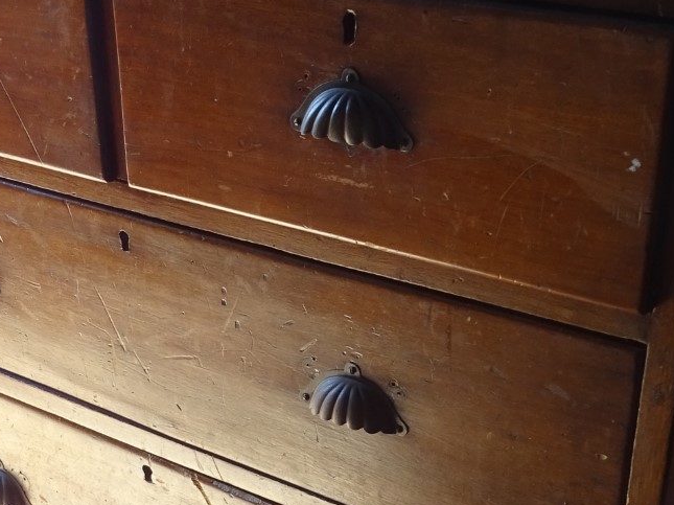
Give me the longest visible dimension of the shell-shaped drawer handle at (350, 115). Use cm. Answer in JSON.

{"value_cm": 9}

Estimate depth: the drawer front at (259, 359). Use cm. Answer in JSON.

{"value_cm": 174}

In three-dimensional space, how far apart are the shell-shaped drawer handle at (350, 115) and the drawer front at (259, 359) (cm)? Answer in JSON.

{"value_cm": 29}

